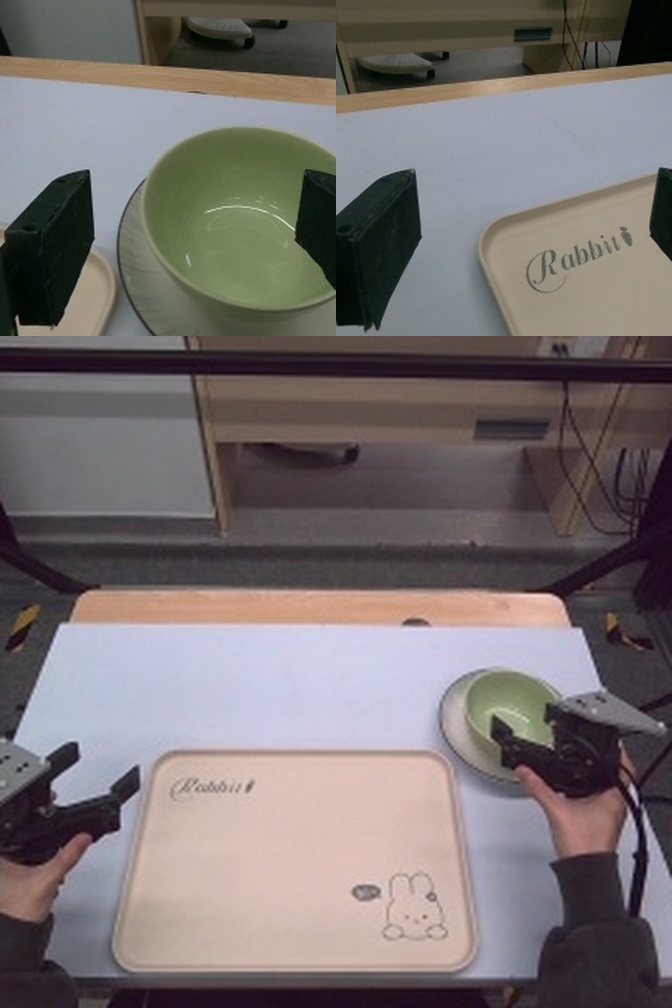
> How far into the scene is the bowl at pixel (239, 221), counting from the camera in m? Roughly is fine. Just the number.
0.23
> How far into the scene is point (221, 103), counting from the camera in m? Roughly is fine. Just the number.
0.36
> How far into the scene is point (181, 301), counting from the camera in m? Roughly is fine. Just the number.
0.19
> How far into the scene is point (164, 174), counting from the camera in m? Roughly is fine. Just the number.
0.20
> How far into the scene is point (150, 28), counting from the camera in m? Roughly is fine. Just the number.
1.47
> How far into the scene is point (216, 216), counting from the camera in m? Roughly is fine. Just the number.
0.23
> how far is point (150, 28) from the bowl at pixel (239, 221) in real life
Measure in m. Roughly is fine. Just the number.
1.41
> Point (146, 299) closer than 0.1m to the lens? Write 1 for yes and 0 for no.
0
